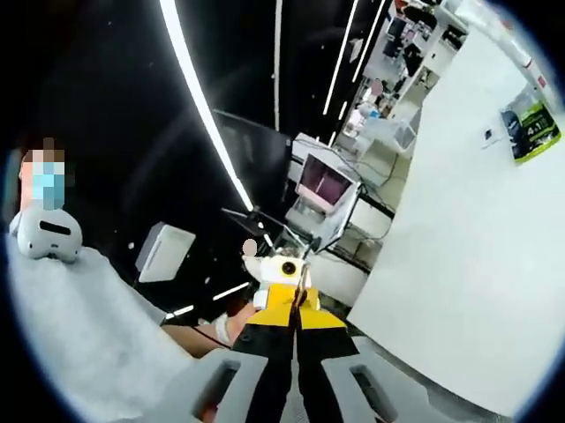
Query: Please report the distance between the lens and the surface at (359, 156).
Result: 3.36 m
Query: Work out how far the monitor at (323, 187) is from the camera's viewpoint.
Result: 0.83 m
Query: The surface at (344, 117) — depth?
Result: 5.17 m
